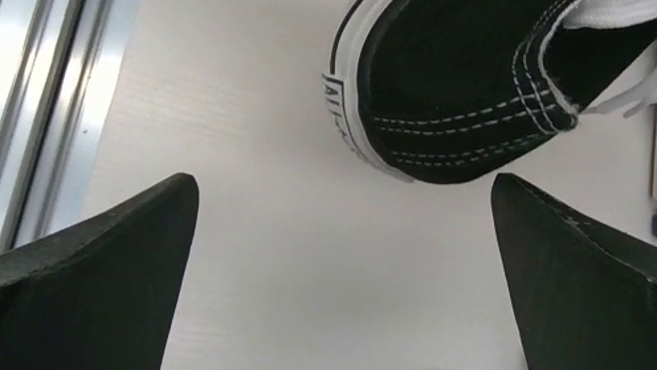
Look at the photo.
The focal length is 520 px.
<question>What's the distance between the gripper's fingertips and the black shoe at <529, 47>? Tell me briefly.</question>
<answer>About 6.8 cm straight-line.</answer>
